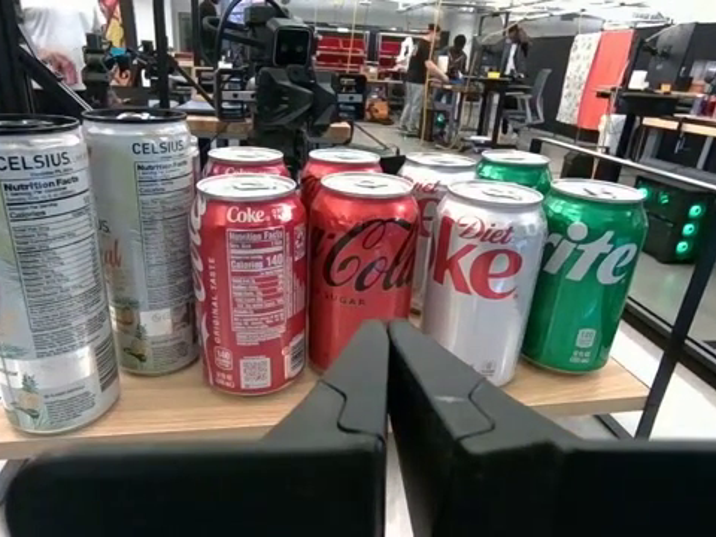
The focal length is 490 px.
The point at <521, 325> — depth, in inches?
11.6

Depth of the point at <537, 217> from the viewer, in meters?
0.272

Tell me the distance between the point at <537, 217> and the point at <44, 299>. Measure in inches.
10.1

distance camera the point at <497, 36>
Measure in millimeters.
5223

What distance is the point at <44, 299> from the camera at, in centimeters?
21.8

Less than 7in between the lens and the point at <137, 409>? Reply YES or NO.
NO

